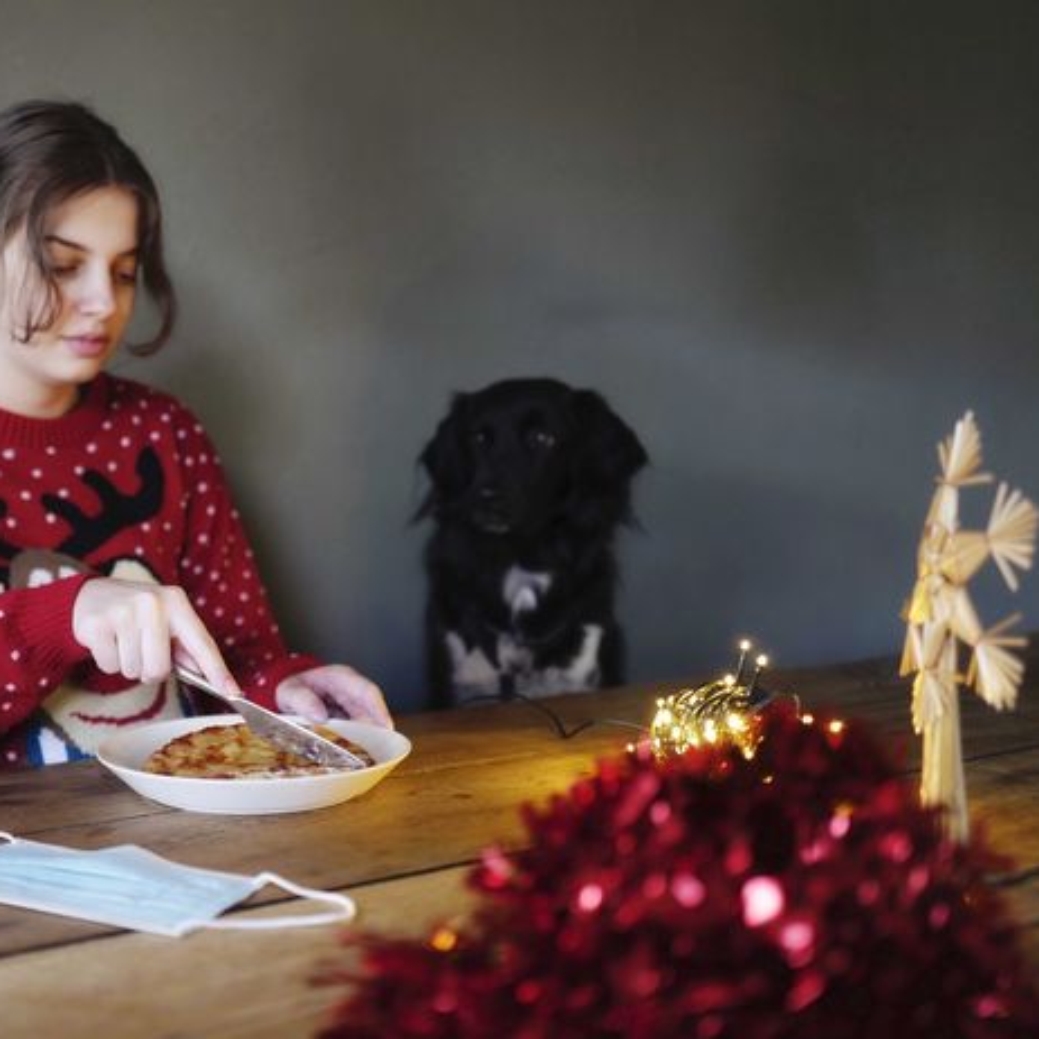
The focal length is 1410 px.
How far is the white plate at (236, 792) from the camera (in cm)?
107.0
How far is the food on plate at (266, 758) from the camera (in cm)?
114.8
